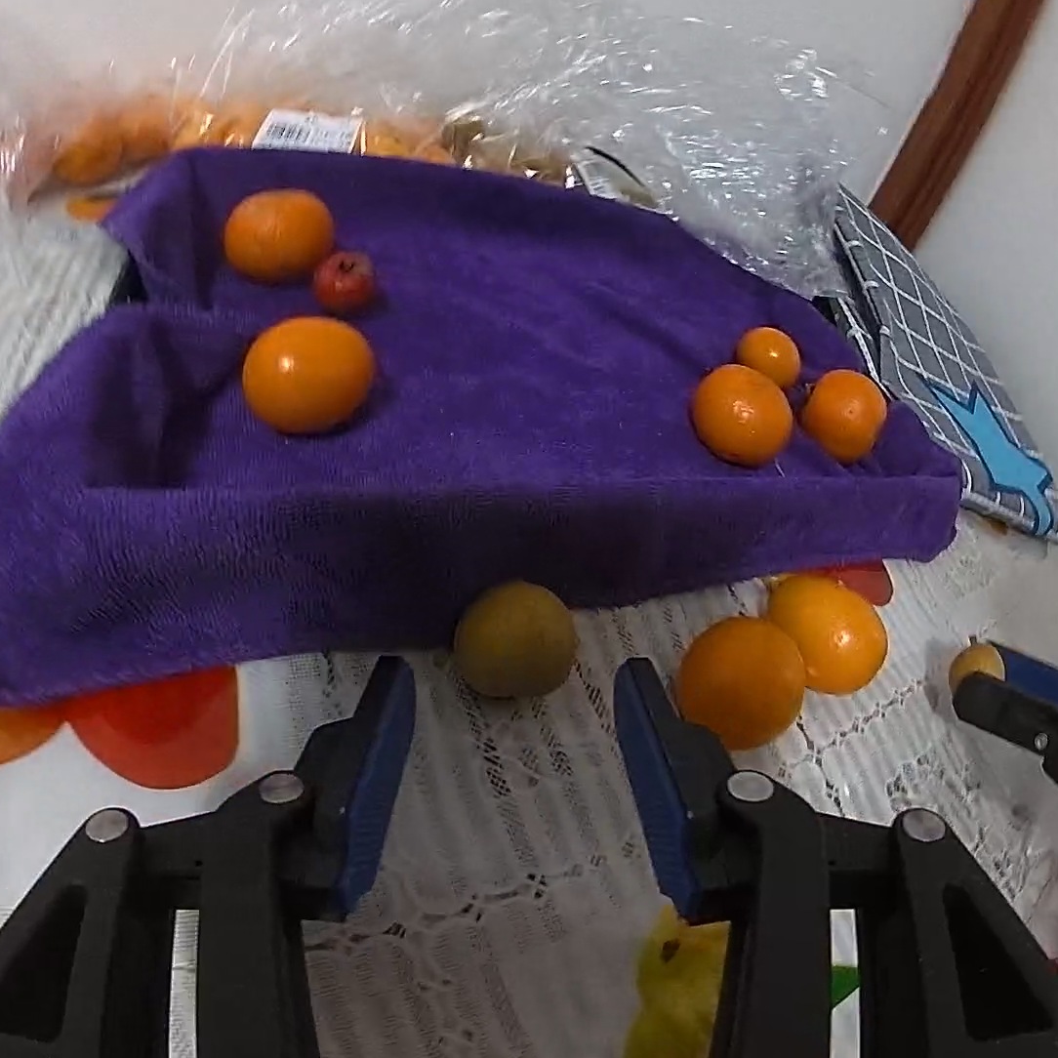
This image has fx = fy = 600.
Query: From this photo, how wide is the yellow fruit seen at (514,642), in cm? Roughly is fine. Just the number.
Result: 3
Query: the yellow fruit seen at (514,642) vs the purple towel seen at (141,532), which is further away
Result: yellow fruit
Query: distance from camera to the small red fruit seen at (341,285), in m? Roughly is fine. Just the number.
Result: 0.19
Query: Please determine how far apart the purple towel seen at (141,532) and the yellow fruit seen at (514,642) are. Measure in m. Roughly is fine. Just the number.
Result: 0.08
